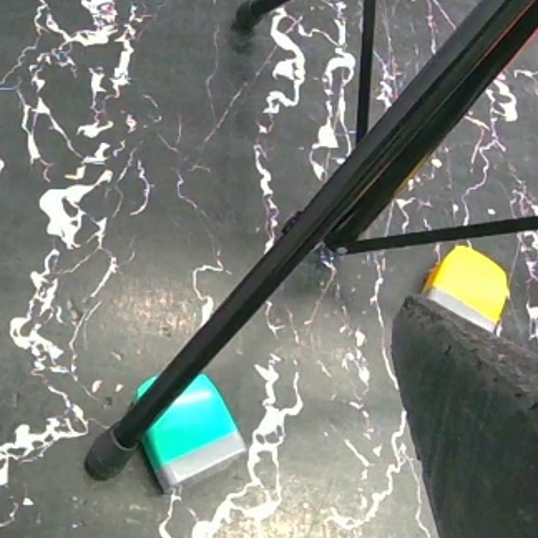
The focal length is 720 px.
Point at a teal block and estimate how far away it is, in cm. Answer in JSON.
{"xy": [186, 429], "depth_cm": 34.6}
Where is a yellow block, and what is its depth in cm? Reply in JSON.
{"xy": [465, 284], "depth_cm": 42.4}
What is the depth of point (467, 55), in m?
0.23
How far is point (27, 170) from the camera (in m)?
0.43
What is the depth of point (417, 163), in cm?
26.2
